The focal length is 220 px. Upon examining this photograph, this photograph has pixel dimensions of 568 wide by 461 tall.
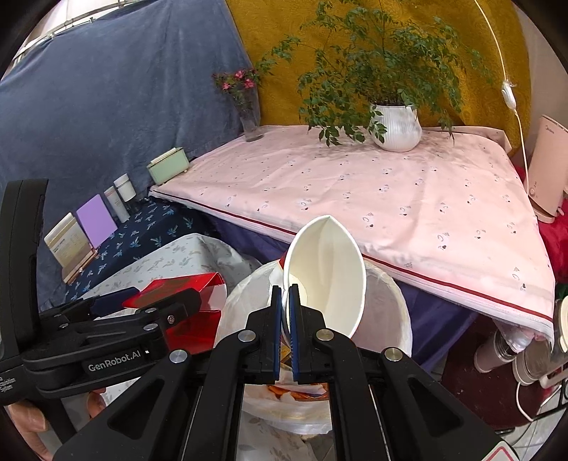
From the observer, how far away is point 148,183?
3.112 feet

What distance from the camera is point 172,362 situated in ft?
0.198

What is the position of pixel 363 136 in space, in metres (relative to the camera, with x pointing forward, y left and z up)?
(0.546, -0.219, 0.287)

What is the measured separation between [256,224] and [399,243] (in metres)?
0.267

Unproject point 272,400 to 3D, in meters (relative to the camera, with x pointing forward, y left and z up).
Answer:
(0.186, 0.014, -0.171)

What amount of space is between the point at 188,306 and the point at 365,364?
0.110 metres

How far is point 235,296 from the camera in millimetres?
308

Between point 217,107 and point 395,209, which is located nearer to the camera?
point 395,209

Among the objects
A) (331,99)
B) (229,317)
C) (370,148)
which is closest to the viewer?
(229,317)

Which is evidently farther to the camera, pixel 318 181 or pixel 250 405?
pixel 318 181

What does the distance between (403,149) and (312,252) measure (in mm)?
527

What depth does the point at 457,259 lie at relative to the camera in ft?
0.728

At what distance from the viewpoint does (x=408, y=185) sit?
386 mm

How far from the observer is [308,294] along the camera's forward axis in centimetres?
16.6

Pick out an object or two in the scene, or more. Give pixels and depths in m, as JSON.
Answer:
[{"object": "pink-covered table", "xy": [390, 202], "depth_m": 0.359}, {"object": "green box", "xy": [168, 170], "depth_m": 0.855}, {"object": "flower vase", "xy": [248, 113], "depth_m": 0.983}, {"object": "potted plant", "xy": [394, 128], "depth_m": 0.473}, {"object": "dark blue cloth", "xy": [141, 233], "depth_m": 0.703}]

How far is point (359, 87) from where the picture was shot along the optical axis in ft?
1.631

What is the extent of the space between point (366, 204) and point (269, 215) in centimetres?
17.8

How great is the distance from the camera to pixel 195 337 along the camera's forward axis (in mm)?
147
